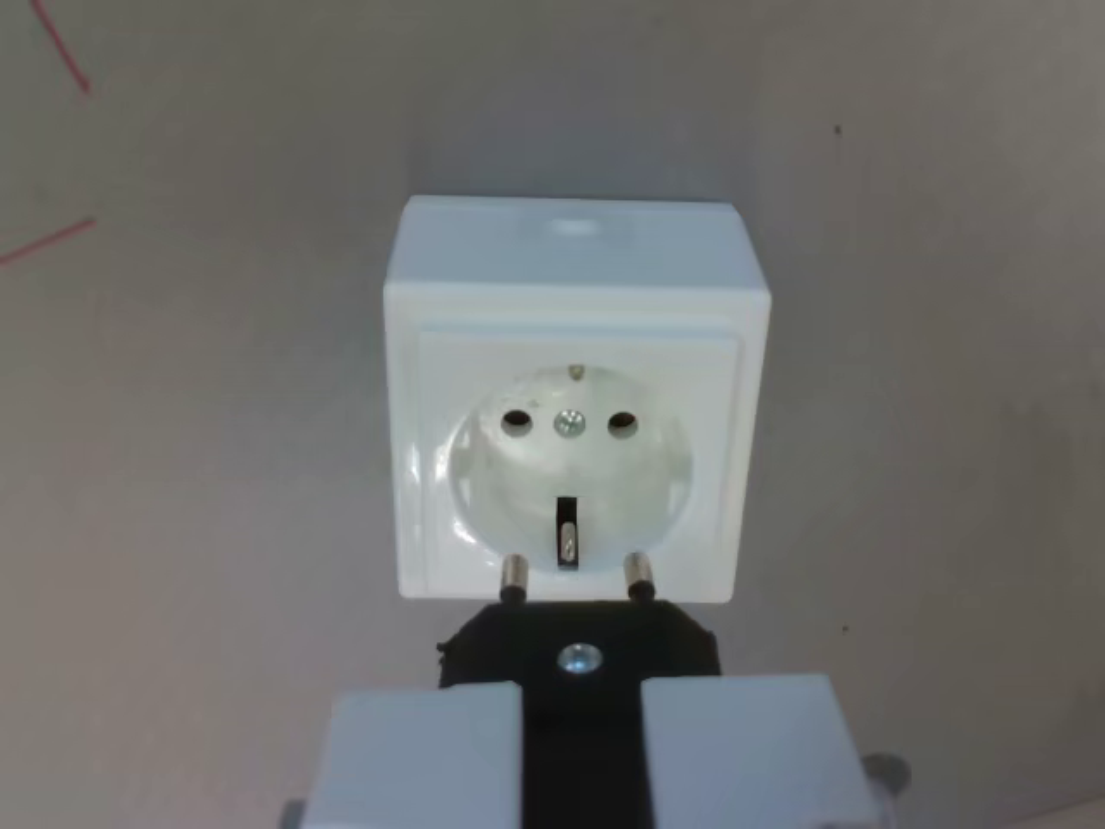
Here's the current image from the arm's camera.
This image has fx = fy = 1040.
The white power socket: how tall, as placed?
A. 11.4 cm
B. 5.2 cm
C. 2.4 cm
B

